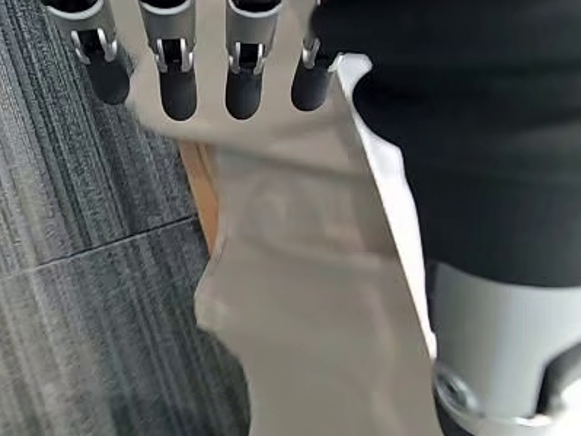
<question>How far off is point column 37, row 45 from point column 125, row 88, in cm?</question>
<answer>59.6cm.</answer>
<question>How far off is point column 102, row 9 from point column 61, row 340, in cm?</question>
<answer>59.1cm.</answer>
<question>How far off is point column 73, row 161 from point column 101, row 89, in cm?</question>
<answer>53.7cm.</answer>
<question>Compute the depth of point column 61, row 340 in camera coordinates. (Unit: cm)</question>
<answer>60.3cm.</answer>
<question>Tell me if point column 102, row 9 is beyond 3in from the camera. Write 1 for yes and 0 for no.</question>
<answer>1</answer>
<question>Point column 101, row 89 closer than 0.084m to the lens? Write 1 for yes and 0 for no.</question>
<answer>0</answer>
